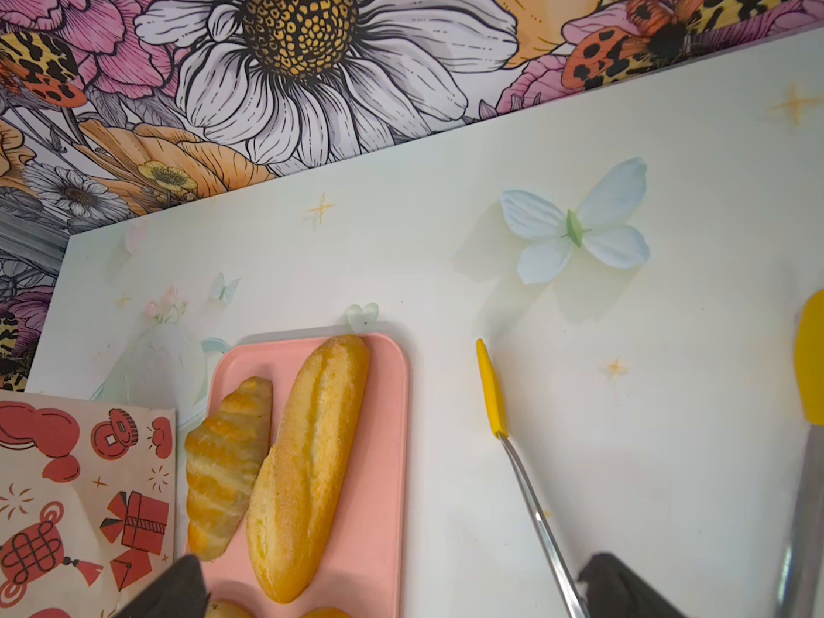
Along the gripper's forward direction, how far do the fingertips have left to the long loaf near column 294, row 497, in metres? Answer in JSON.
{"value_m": 0.153}

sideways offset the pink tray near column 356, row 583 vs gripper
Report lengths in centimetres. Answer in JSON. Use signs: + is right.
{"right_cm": -3.1}

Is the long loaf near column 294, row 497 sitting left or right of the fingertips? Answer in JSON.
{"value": "left"}

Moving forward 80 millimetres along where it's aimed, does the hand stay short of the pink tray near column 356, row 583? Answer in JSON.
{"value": true}

